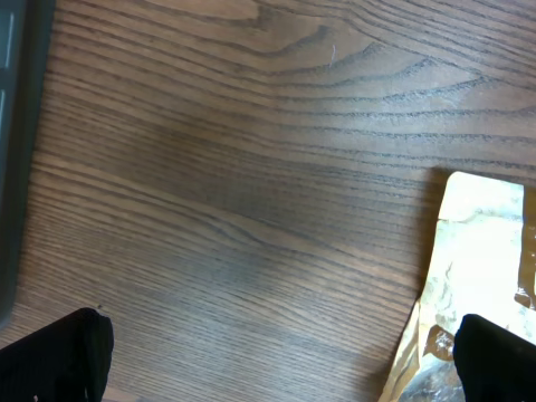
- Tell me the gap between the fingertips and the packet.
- approximately 17.3 cm
